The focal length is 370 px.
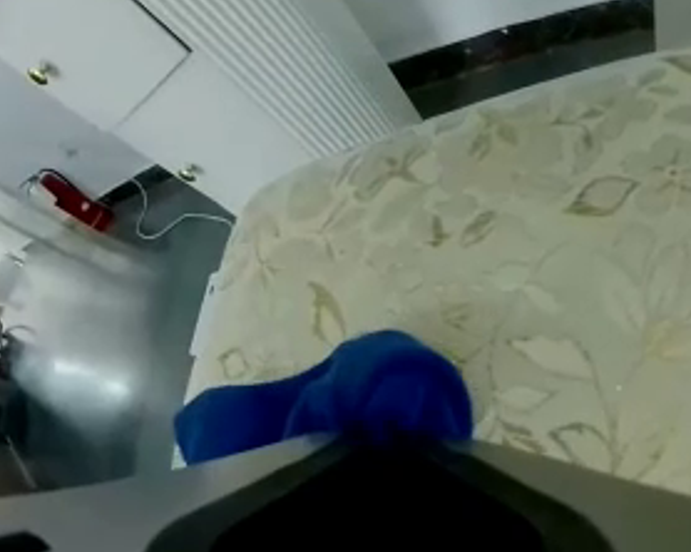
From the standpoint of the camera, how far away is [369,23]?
73.4cm

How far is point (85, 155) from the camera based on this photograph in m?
1.476

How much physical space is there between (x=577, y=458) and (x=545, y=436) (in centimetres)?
1.1

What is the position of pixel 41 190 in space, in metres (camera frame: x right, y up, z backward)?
(-1.547, 0.399, -1.613)

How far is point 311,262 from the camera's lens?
184 millimetres

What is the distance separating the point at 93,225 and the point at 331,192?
2092 millimetres

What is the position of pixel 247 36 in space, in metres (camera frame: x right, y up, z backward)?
(-0.118, 0.271, -0.376)

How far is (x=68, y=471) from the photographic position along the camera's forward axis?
124.0cm

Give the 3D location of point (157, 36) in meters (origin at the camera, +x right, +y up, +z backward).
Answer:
(-0.204, 0.247, -0.333)

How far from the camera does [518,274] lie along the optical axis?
12.0 cm

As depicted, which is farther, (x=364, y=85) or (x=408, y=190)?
(x=364, y=85)

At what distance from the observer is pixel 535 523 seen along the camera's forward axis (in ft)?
0.197

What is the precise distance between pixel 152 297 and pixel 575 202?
1.351 metres

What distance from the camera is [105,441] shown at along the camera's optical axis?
1.137 metres

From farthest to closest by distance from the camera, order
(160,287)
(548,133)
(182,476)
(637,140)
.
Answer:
(160,287)
(548,133)
(637,140)
(182,476)

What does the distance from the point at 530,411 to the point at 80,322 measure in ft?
6.521

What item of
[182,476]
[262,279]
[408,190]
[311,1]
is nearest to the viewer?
[182,476]

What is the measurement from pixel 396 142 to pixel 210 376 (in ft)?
0.522

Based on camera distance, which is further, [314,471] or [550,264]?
[550,264]

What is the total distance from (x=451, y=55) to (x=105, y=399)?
5.013 feet

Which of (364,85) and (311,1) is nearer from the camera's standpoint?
(311,1)

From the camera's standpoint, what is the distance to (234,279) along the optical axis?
21.9 centimetres

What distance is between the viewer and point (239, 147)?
18.85 inches
